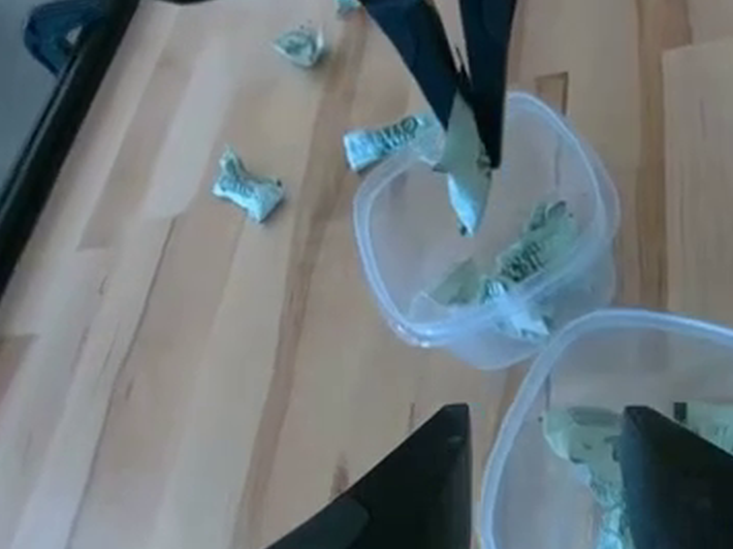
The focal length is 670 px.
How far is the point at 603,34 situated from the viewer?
0.311 m

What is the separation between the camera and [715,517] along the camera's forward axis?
0.064m

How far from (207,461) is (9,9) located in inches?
146.12

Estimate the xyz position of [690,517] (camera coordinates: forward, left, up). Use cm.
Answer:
(7.0, -3.7, -2.8)

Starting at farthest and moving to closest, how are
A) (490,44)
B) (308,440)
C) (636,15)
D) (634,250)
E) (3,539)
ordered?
1. (3,539)
2. (636,15)
3. (308,440)
4. (634,250)
5. (490,44)

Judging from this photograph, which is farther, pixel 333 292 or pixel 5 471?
pixel 5 471

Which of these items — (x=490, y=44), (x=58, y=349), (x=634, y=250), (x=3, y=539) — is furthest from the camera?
(x=58, y=349)

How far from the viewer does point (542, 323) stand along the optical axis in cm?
22.9

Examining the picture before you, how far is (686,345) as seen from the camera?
0.714 feet

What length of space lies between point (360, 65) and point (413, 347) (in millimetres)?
189

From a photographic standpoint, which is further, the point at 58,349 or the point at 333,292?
the point at 58,349

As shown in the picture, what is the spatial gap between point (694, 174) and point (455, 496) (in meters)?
0.219

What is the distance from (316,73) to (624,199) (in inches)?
8.57

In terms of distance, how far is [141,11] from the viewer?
0.567m

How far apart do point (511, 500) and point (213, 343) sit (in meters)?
0.176

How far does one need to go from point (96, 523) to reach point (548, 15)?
32.6 centimetres

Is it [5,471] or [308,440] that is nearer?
[308,440]

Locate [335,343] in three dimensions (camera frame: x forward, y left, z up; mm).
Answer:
(302, 12, -31)

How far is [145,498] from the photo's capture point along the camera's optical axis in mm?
315

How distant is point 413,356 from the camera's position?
0.908ft

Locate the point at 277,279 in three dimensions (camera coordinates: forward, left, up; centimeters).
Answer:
(34.1, 4.1, -0.3)

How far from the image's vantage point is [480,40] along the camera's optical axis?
0.636ft

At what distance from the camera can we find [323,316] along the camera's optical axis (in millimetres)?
313
